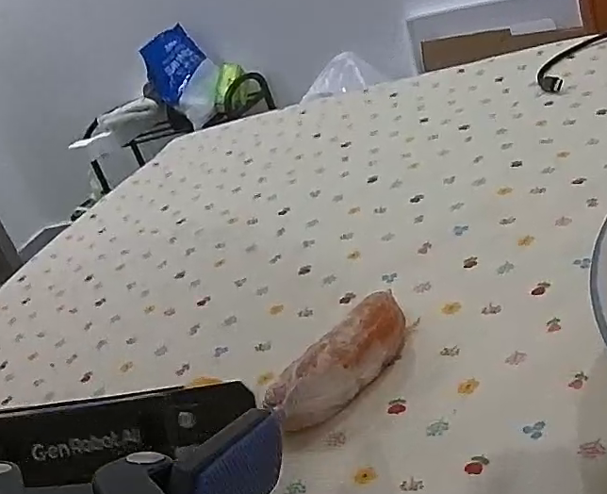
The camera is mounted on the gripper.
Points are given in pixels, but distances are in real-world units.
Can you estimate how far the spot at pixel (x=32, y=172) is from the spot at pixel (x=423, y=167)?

About 2.66 metres apart.

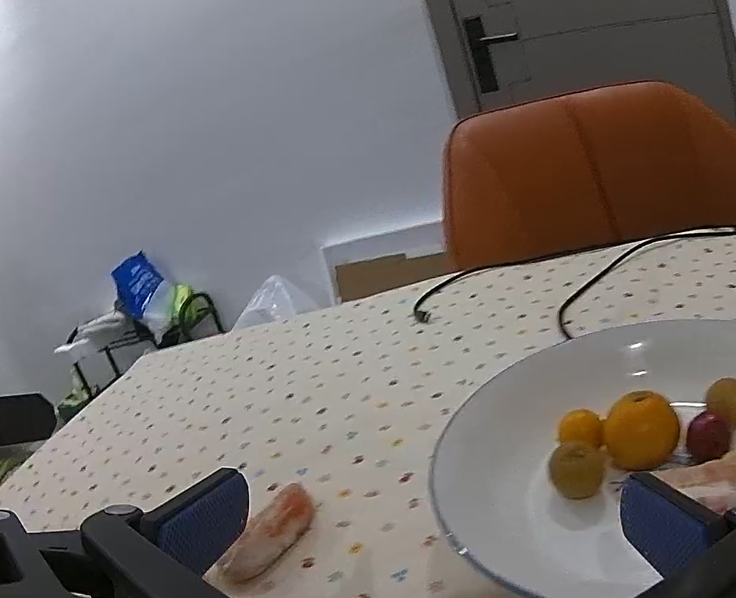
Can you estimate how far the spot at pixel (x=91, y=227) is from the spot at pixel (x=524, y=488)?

About 2.24 metres apart.

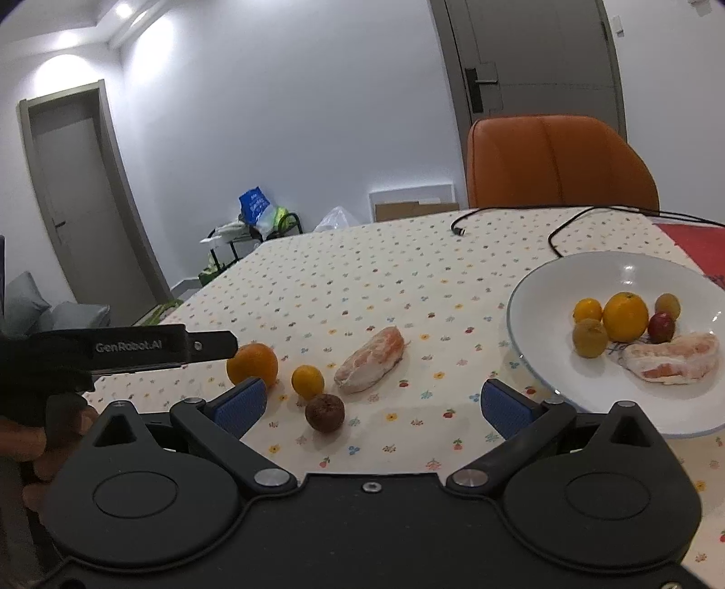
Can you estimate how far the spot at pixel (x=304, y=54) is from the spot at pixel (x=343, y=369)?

About 1.88 metres apart.

